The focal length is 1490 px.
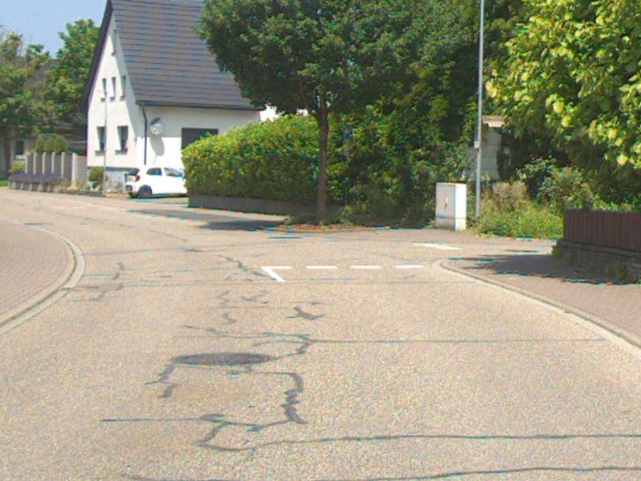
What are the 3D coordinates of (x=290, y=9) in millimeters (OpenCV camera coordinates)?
(-731, -5342, 36423)

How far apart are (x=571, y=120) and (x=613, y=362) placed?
8880mm

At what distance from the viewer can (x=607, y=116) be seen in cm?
2024

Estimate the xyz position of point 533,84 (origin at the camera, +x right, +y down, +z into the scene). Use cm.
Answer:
(305, -213, 2122)

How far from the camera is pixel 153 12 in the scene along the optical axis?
7869 centimetres

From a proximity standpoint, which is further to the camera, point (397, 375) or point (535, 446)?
point (397, 375)

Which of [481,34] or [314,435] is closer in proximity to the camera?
[314,435]

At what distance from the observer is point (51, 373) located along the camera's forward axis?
488 inches

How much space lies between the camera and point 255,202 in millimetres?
53967

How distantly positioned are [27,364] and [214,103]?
63037 millimetres

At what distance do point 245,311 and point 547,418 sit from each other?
27.6 ft

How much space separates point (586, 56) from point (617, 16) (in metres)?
0.97

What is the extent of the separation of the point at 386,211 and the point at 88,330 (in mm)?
29143

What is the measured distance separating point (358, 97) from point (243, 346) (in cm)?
2728

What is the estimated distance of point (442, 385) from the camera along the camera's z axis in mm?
11218

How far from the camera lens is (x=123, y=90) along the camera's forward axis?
77.5 m

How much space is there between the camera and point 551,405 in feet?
33.6

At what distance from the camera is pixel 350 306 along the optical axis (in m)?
18.4

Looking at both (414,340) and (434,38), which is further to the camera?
(434,38)

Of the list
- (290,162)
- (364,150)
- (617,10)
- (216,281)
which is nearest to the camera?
(617,10)

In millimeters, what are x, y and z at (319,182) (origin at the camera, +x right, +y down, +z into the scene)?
(-32, -1745, 47056)

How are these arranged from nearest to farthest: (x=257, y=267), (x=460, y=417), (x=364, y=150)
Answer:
(x=460, y=417), (x=257, y=267), (x=364, y=150)

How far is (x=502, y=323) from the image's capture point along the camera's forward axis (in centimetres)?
1596
